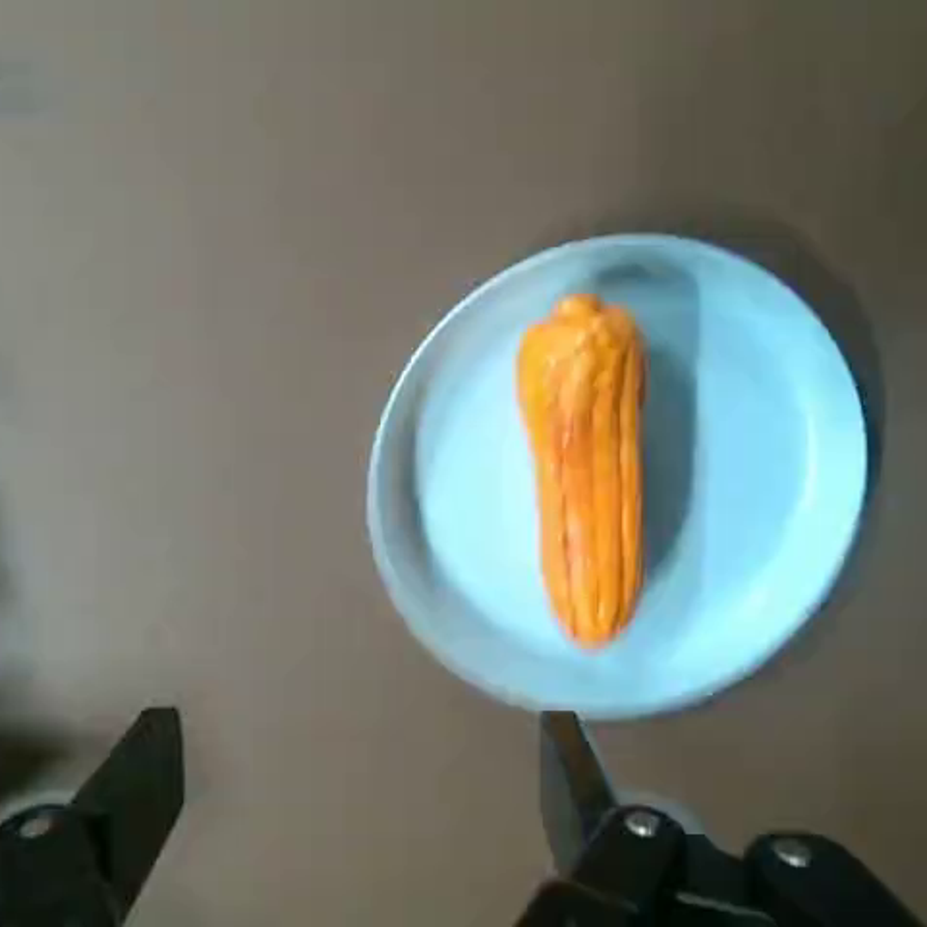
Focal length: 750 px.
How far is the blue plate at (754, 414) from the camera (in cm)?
28.1
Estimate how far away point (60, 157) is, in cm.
26.2
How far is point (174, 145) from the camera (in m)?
0.26
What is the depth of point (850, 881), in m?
0.09
